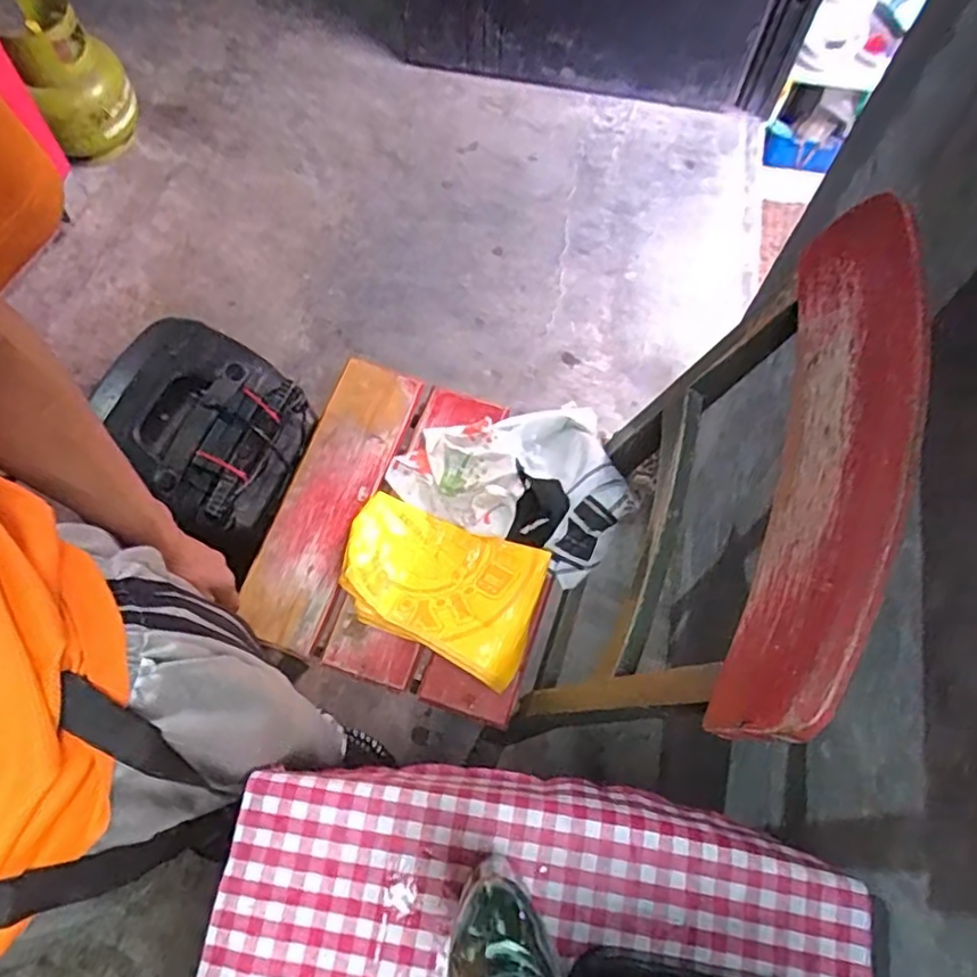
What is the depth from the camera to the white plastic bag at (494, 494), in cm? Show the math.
Edges: (395, 457), (594, 567)
Real size parallel to the image plane: about 30.1 cm
Size in the image = sqrt((594 - 395)^2 + (567 - 457)^2) = 227 px
Focal length: about 690 px
Depth = focal length * real size / size in the image = 690 * 30.1 / 227 = 91.5 cm
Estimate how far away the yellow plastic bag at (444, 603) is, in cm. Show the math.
Edges: (343, 555), (531, 625)
Real size parallel to the image plane: about 24.8 cm
Size in the image = sqrt((531 - 343)^2 + (625 - 555)^2) = 201 px
Depth = focal length * real size / size in the image = 690 * 24.8 / 201 = 85.1 cm
